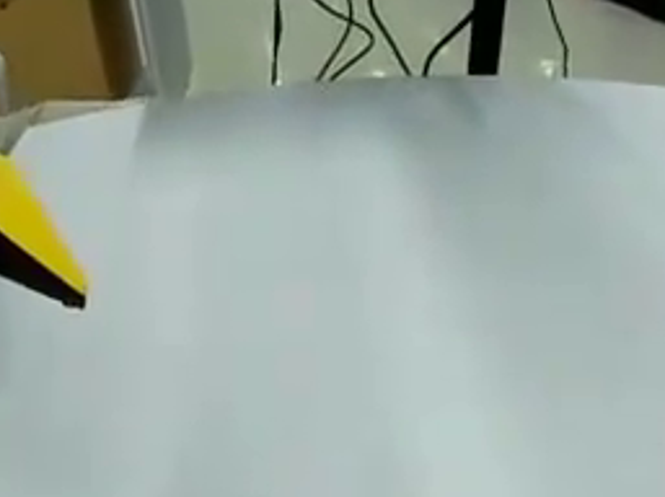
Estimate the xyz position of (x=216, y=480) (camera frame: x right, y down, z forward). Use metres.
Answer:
(-0.040, 0.079, 0.173)

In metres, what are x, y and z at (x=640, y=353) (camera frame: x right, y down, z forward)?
(0.139, 0.043, 0.215)

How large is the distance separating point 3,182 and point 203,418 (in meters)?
0.11

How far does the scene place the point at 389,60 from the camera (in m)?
2.62

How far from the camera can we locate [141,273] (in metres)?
0.26

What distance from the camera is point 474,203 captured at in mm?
297

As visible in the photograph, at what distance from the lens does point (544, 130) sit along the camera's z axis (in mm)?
369

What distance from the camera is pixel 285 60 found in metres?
2.57

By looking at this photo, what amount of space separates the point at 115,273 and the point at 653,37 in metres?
4.28

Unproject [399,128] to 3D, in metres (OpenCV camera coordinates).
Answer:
(0.046, -0.082, 0.365)

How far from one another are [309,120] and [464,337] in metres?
0.21

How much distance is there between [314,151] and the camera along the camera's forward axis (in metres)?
0.34

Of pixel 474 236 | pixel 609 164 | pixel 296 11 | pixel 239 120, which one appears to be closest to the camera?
pixel 474 236

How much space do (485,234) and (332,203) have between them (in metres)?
0.08

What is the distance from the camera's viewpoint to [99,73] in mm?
1714

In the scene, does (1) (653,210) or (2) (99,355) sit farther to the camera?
(1) (653,210)

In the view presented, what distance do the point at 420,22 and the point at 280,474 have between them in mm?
3333

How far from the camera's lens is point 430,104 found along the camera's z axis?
39.5cm

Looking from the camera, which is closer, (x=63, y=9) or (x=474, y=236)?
(x=474, y=236)

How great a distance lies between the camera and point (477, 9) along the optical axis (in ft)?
1.77

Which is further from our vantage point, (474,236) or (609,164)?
(609,164)

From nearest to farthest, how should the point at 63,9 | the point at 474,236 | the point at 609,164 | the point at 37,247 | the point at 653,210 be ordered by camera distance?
1. the point at 37,247
2. the point at 474,236
3. the point at 653,210
4. the point at 609,164
5. the point at 63,9

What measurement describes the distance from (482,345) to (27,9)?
189.9 centimetres
